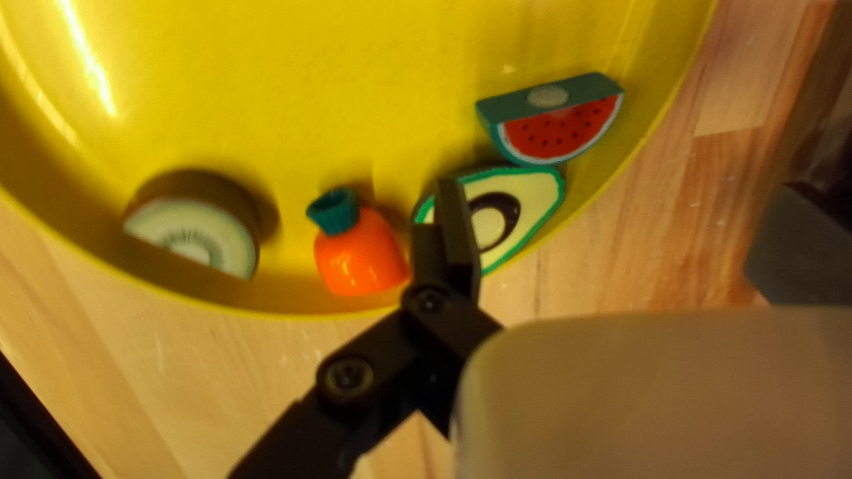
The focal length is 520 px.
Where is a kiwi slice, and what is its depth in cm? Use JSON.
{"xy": [190, 233], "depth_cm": 18.9}
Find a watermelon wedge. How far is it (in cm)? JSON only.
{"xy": [560, 127], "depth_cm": 19.3}
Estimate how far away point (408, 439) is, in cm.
32.9
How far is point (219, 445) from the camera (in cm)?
29.8
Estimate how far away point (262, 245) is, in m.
0.221
